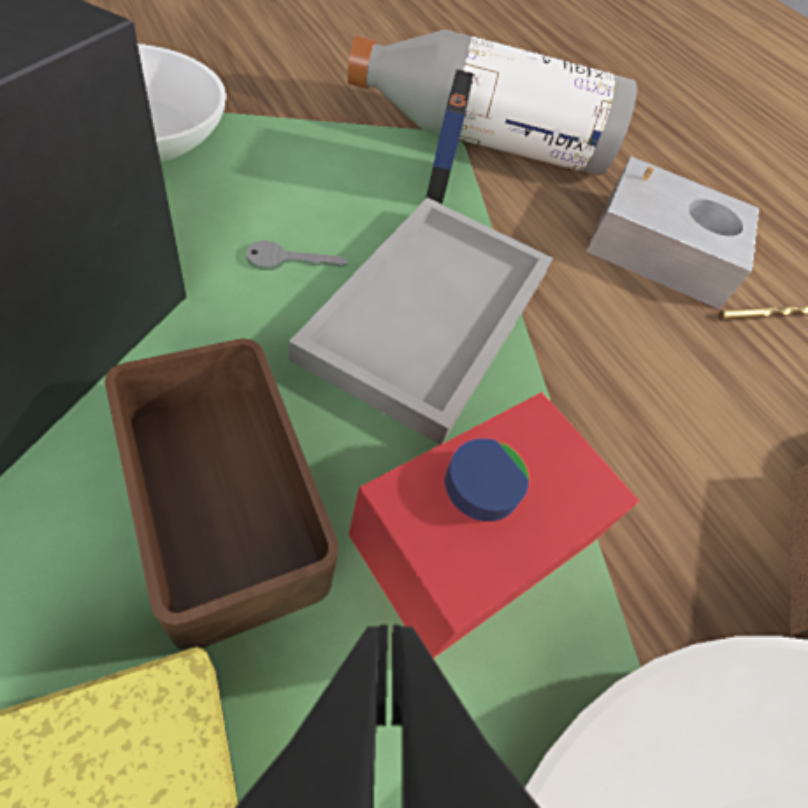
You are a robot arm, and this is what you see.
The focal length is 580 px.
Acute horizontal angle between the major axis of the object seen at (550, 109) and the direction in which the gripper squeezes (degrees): 10 deg
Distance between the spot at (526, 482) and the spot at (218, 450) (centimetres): 12.6cm
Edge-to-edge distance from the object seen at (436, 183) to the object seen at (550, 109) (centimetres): 1.3cm
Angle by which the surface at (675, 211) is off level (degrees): 0 deg
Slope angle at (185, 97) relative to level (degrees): 45 deg
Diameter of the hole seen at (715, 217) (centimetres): 3.6cm
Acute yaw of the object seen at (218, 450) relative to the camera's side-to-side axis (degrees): 66 deg
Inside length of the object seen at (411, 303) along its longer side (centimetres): 12.8cm
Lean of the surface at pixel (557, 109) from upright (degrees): 30 deg
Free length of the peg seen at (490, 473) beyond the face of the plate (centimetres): 0.9cm
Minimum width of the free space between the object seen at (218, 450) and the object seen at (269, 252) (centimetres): 7.8cm
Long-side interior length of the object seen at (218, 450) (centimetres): 9.5cm
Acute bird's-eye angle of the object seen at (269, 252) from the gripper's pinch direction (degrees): 12 deg
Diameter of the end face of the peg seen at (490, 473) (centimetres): 2.8cm
